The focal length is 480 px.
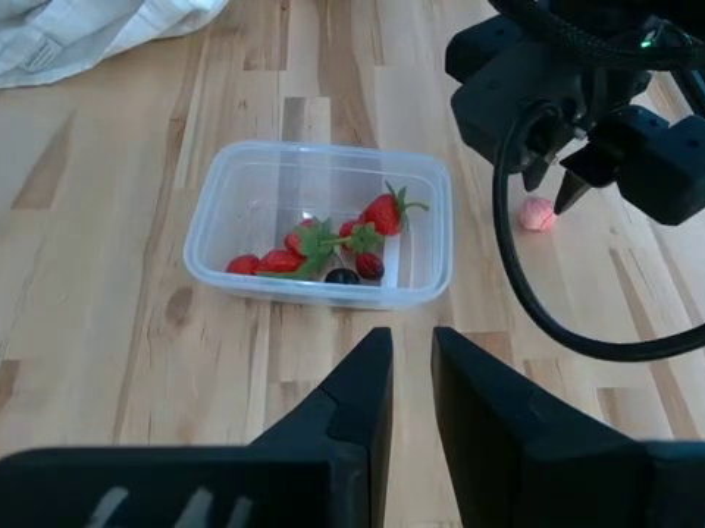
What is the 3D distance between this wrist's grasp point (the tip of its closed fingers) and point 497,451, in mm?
45

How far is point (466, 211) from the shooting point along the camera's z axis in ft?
1.283

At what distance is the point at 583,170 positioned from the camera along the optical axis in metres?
0.285

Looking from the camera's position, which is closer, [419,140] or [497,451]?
[497,451]

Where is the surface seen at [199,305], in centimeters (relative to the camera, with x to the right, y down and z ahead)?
(-10.9, 3.0, 34.2)

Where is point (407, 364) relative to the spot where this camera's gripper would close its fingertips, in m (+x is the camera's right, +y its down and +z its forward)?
(0.023, 0.049, 0.213)

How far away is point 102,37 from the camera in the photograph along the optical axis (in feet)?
1.486

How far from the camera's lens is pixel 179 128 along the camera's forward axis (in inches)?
17.10

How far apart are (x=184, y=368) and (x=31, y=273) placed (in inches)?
5.63

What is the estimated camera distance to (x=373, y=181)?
374mm

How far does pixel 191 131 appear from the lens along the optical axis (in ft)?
1.419

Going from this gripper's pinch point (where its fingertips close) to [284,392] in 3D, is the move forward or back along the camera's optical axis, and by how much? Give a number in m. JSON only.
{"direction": "forward", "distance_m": 0.202}

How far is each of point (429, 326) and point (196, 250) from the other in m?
0.166

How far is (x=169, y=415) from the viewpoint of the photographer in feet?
0.990

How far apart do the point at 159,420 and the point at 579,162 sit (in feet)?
1.009

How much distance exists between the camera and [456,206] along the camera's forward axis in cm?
39.3

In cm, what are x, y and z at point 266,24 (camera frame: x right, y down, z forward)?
(-9.3, -26.1, 52.0)

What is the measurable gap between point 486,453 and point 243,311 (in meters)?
0.289

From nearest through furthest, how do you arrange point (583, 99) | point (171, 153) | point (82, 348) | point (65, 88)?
point (583, 99) < point (82, 348) < point (171, 153) < point (65, 88)

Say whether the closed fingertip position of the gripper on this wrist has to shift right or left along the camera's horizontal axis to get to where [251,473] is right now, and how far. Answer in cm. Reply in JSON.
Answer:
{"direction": "left", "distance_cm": 2.2}

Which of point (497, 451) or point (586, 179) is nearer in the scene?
point (497, 451)

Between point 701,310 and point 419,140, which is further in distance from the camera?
point 419,140

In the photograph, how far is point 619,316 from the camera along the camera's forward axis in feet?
1.124

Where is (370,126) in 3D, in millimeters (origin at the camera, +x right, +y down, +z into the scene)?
(18, -127, 440)

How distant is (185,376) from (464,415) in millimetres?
274

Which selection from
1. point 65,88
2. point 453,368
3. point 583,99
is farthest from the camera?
point 65,88

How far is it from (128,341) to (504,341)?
0.854 feet
